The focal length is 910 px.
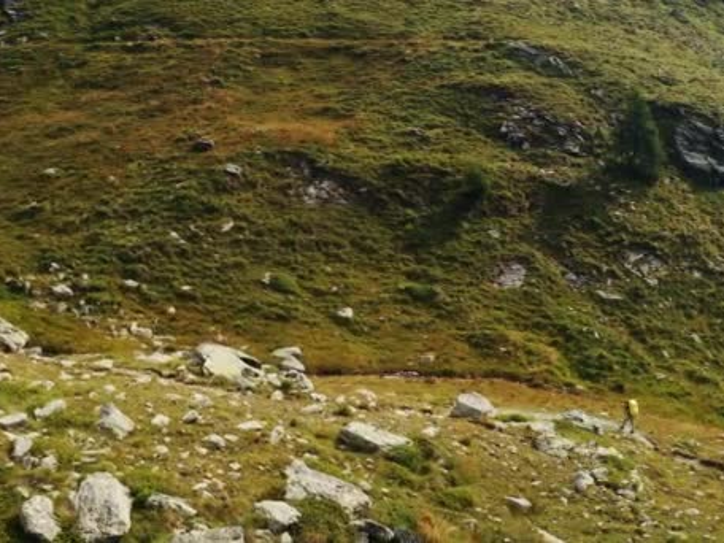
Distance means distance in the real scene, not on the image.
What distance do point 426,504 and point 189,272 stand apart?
127 feet

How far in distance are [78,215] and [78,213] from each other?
29 cm

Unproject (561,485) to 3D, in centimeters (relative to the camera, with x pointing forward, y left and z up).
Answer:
(2747, -605, -649)

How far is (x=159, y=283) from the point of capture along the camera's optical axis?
57.5 meters

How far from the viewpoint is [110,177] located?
69884 millimetres

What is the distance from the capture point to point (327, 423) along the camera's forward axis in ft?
90.2

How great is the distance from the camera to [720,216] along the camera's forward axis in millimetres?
79158

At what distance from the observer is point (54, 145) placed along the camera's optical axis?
76.1 metres

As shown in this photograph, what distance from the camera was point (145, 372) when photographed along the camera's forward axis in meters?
31.8

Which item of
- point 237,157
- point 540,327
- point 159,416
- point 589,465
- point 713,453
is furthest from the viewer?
point 237,157

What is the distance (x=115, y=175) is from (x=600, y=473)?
2016 inches

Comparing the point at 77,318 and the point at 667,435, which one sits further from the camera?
the point at 77,318

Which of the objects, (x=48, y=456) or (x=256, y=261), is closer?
(x=48, y=456)

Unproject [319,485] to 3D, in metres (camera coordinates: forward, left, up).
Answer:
(22.02, 1.02, -5.17)

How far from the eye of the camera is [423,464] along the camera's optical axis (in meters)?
25.5

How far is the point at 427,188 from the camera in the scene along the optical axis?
244ft

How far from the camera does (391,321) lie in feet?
194

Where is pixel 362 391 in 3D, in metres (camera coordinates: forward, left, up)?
(40.16, -0.04, -5.30)

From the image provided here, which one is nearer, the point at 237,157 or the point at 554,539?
the point at 554,539

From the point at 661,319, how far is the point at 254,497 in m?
51.2

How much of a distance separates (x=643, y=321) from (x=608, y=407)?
1384 cm

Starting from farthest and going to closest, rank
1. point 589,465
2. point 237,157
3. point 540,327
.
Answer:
point 237,157 → point 540,327 → point 589,465

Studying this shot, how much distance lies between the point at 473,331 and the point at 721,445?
20563 millimetres
